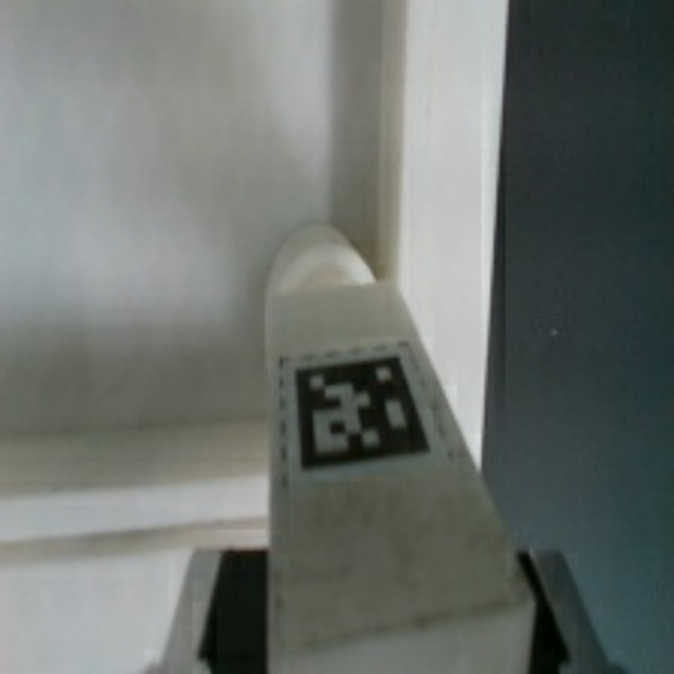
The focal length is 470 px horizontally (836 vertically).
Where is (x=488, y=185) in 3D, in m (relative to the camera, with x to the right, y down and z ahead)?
(0.040, -0.022, 0.129)

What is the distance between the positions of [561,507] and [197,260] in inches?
5.61

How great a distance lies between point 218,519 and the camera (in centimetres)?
13.0

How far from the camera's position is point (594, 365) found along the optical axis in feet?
0.583

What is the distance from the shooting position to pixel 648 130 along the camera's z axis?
0.170 meters

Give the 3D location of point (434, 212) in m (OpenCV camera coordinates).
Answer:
(0.025, -0.018, 0.128)

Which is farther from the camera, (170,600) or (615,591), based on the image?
(615,591)

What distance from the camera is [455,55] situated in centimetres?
12.3

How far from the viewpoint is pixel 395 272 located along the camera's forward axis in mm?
132

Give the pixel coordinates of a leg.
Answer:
(362, 392)

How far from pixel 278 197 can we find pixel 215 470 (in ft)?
0.165

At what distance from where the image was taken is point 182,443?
0.142 metres

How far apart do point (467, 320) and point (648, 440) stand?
103mm

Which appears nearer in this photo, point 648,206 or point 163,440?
point 163,440

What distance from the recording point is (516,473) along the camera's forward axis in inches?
6.98

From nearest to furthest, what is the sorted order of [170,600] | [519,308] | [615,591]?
[170,600] → [519,308] → [615,591]

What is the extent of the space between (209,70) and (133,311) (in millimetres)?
46

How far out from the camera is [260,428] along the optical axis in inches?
5.87
